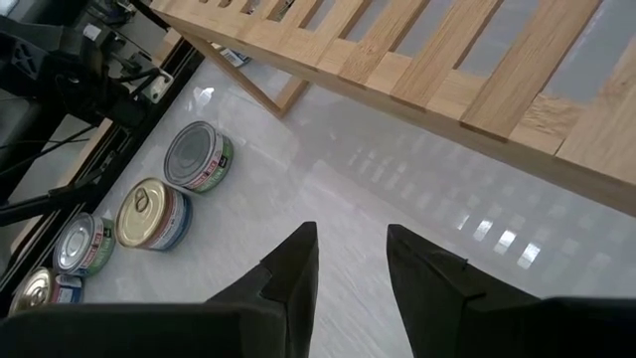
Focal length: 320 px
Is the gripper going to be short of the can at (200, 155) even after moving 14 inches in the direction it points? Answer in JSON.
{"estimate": false}
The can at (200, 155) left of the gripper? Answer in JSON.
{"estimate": true}
